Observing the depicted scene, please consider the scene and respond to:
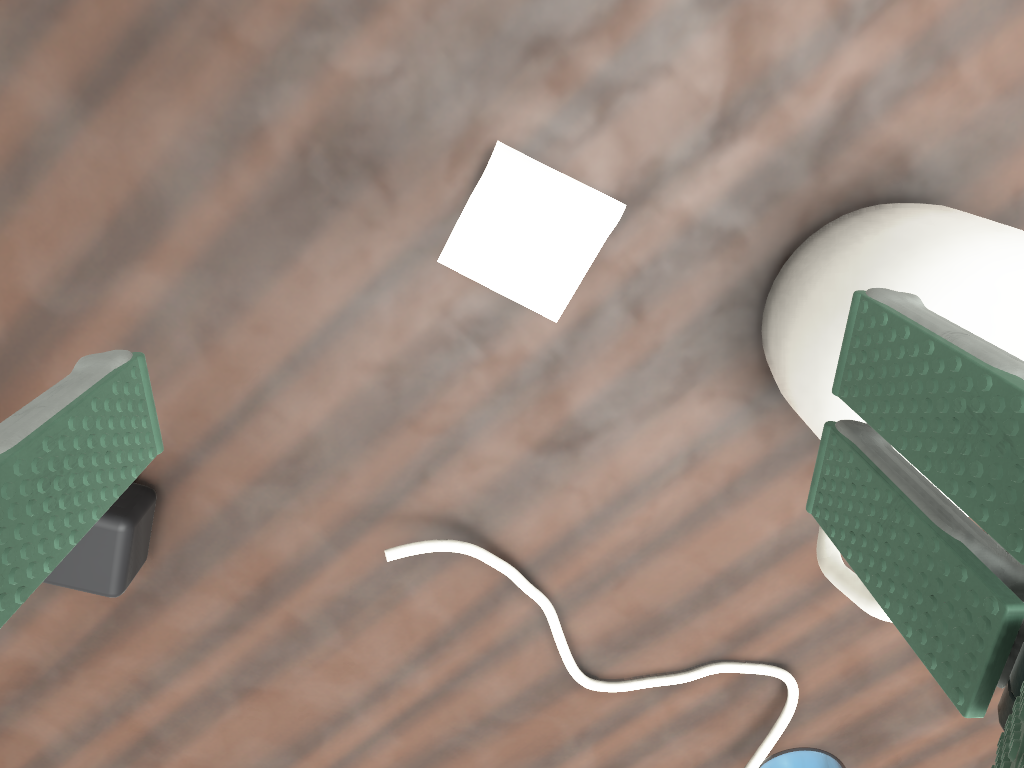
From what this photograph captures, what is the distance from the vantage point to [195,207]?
0.31 m

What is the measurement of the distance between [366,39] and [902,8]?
213mm

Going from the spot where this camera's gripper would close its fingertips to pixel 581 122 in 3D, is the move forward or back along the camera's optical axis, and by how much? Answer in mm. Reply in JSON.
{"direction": "forward", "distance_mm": 124}

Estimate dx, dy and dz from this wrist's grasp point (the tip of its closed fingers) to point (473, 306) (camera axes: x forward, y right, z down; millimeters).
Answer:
(155, -14, -41)

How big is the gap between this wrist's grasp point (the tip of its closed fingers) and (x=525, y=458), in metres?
0.19

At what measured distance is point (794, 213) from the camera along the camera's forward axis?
0.32 m

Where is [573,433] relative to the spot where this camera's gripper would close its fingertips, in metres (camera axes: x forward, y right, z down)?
(0.184, 0.035, 0.020)

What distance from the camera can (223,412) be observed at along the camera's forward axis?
0.35 meters

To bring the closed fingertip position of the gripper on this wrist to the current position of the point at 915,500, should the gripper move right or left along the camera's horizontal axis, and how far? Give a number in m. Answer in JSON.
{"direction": "right", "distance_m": 0.086}

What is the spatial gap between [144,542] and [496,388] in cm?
19.6

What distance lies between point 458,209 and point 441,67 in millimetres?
57

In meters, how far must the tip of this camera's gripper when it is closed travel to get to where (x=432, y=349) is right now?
0.17

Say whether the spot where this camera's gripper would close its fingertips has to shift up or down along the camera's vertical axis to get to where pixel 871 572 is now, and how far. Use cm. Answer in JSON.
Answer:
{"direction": "down", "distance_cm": 3.7}

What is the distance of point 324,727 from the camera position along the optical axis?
439mm

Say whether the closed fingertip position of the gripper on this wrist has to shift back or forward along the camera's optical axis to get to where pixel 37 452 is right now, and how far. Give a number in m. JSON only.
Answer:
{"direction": "back", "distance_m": 0.046}

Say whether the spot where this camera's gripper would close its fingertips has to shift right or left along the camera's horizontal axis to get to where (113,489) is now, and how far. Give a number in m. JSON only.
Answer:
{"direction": "left", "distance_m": 0.083}

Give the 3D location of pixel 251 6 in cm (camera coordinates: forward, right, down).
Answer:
(27.9, -10.1, -14.7)

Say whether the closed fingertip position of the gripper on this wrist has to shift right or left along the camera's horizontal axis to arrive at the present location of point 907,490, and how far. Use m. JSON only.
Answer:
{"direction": "right", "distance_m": 0.086}

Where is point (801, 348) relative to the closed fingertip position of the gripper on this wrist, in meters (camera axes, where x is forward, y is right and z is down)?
(0.112, 0.120, -0.019)

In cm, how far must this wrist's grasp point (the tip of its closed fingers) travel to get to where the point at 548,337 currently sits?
16.6
